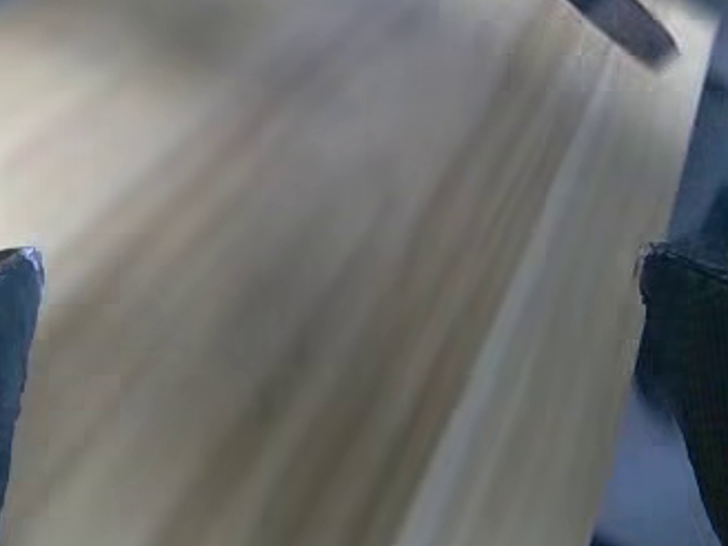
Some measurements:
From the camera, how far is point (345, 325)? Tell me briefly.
The distance from the camera to point (345, 325) is 0.286 m.
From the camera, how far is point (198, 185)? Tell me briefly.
The distance from the camera to point (198, 185) is 0.297 m.
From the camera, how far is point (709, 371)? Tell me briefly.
The distance from the camera to point (709, 371) is 0.095 m.
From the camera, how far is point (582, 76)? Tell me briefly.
The distance from the camera to point (582, 76) is 0.452 m.
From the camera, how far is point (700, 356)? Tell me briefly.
The distance from the camera to point (700, 356) is 0.096 m.
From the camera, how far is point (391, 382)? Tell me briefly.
The distance from the camera to point (391, 382) is 0.281 m.
